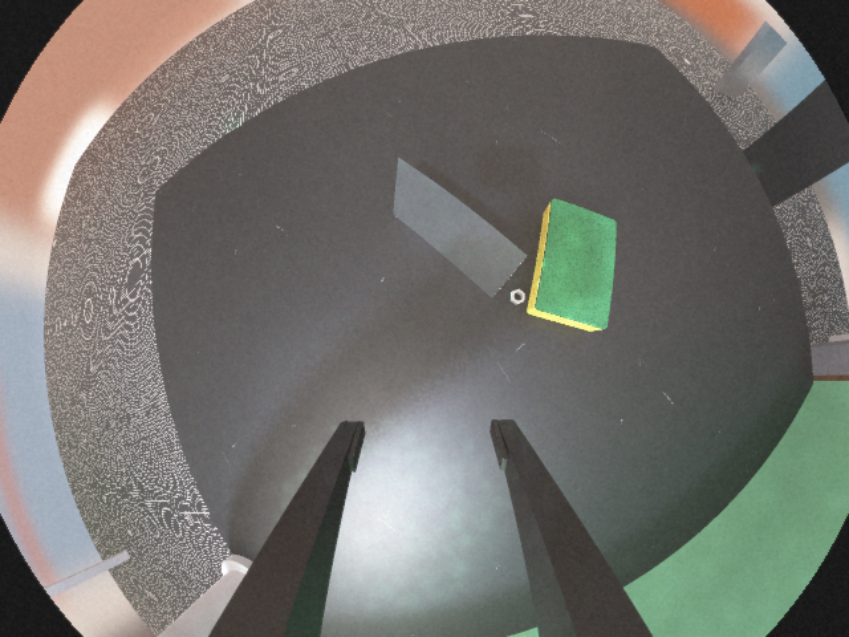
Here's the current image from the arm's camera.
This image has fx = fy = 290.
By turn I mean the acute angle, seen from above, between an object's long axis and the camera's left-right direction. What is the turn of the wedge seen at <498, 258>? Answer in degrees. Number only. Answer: 43
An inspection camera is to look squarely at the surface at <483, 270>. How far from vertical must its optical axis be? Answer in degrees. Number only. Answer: 72
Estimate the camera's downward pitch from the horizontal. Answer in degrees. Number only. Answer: 82
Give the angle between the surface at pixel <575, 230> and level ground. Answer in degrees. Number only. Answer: 0
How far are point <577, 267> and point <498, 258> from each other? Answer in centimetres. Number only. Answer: 8
